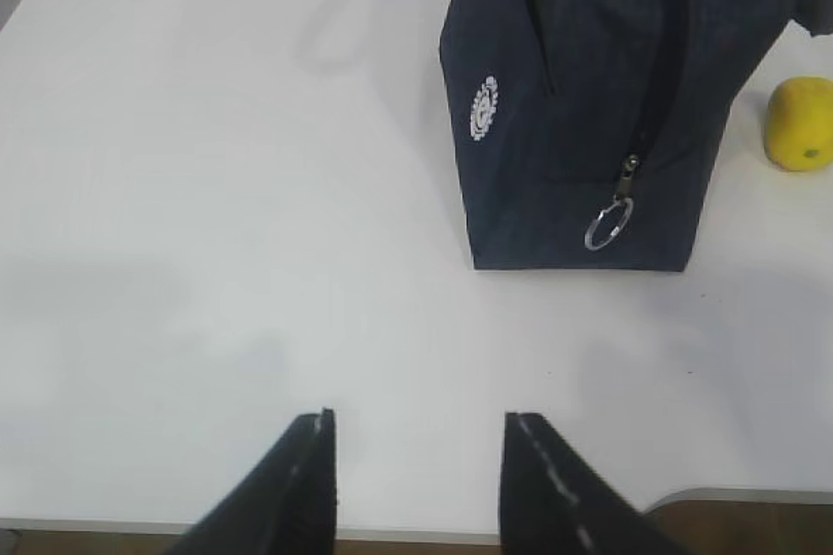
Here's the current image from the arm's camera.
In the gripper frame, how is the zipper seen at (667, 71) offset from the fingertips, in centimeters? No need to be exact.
12 cm to the right; 5 cm up; 24 cm forward

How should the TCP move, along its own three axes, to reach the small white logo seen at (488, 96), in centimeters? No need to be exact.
4 cm to the right; 3 cm up; 32 cm forward

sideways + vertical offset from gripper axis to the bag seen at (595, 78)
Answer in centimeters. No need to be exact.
8 cm to the right; 5 cm up

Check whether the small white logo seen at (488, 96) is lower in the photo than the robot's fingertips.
no

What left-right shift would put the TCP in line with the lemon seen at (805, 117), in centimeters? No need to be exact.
25 cm to the right

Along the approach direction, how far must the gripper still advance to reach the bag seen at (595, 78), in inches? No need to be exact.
about 9 in

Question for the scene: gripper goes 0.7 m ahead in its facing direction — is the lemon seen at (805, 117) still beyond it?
no

